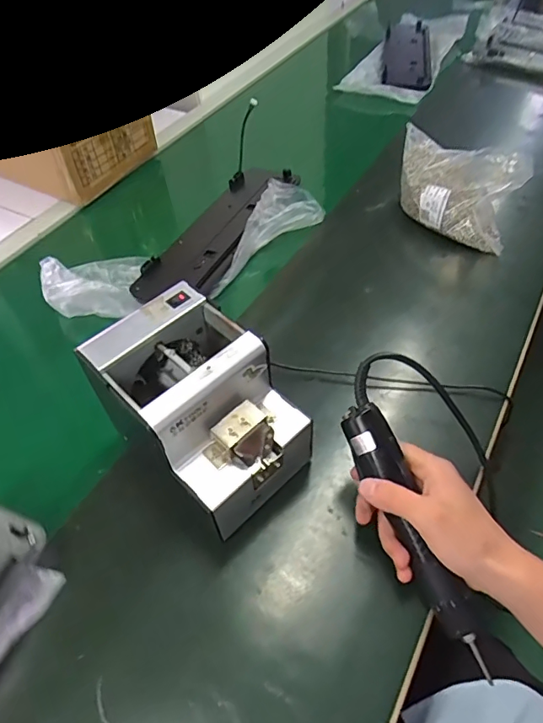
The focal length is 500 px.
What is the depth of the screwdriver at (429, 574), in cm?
42.5
